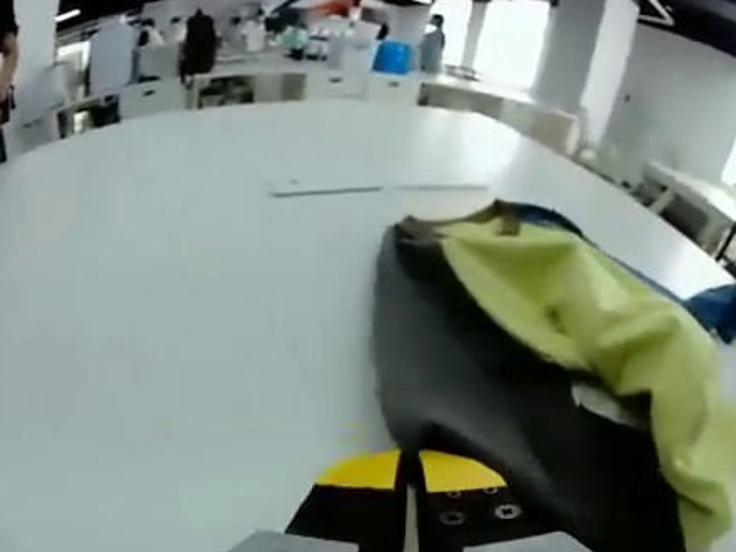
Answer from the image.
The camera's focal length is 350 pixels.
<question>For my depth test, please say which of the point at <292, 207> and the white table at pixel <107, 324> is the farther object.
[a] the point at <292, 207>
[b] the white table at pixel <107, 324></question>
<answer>a</answer>
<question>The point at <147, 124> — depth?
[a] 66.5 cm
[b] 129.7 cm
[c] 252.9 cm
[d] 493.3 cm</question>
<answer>a</answer>
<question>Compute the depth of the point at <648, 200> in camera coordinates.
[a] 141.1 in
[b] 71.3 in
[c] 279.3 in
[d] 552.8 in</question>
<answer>b</answer>
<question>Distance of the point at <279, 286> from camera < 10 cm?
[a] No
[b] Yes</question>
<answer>a</answer>
